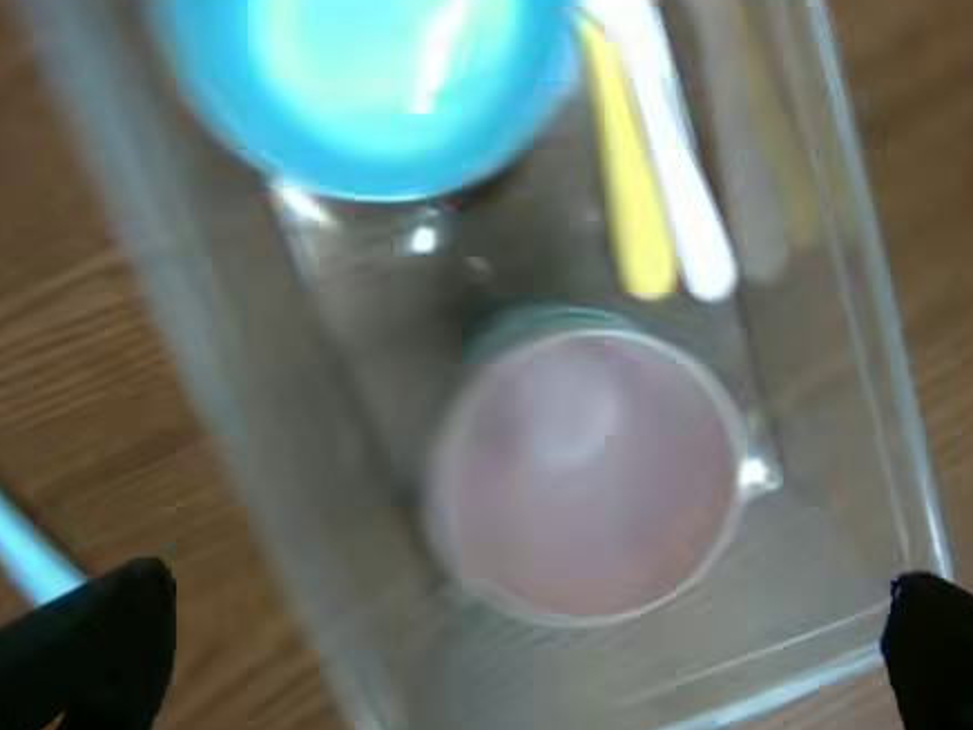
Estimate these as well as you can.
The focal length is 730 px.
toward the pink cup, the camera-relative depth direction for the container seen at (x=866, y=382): closer
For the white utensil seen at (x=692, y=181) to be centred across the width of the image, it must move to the left.
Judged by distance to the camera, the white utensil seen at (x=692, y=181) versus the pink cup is farther.
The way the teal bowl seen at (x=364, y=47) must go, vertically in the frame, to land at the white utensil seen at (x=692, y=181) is down.
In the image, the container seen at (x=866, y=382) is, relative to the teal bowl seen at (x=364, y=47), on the right.
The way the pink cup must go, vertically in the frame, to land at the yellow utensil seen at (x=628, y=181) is up.
